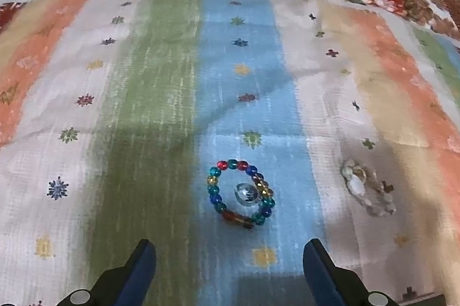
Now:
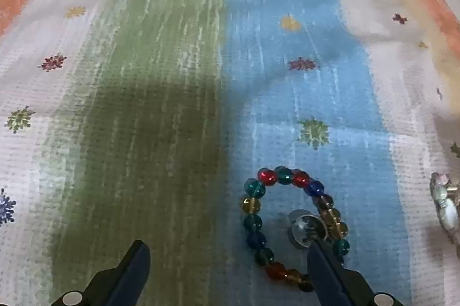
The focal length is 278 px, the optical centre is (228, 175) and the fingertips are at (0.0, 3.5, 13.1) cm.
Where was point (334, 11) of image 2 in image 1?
[277, 55]
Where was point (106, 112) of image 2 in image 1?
[126, 132]
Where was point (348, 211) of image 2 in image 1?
[275, 183]
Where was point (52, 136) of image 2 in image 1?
[92, 144]
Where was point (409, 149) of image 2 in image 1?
[323, 145]
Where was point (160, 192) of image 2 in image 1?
[159, 176]
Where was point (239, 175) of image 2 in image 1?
[206, 165]
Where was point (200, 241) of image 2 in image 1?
[183, 201]
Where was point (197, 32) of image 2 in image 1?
[179, 81]
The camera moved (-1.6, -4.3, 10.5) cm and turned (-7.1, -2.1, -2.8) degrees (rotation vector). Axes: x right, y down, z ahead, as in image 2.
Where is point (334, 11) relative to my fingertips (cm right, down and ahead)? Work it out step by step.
Match in image 1: (277, 55)
Lens distortion: too large to triangulate
Estimated depth ≈ 22.5 cm
Right of the camera ≈ 10.5 cm
Down from the camera ≈ -16.3 cm
Offset = (right, down, depth) − fingertips = (10.5, -16.3, 22.5) − (0.0, 3.5, 13.1) = (10.5, -19.8, 9.4) cm
Between the fingers? no
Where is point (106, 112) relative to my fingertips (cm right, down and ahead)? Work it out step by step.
Match in image 1: (126, 132)
Lens distortion: significant, but it mostly cancels in the depth
Corrected for the turn = (126, 132) rotated by (7.1, 2.1, 2.8) degrees = (138, 92)
Shift in x = 138 − 106 = 32 px
Pixels from centre = 138 − 228 = -90 px
Depth = (focal length × move right − pixels from centre × move ahead) ÷ shift = (278 × (-1.6) − (-90) × 10.5) ÷ 32 = (-444.8 − (-945)) ÷ 32 = 500.2 ÷ 32 = 15.6 cm
Right of the camera ≈ -7.5 cm
Down from the camera ≈ -3.9 cm
Offset = (right, down, depth) − fingertips = (-7.5, -3.9, 15.6) − (0.0, 3.5, 13.1) = (-7.5, -7.4, 2.5) cm
Between the fingers? no
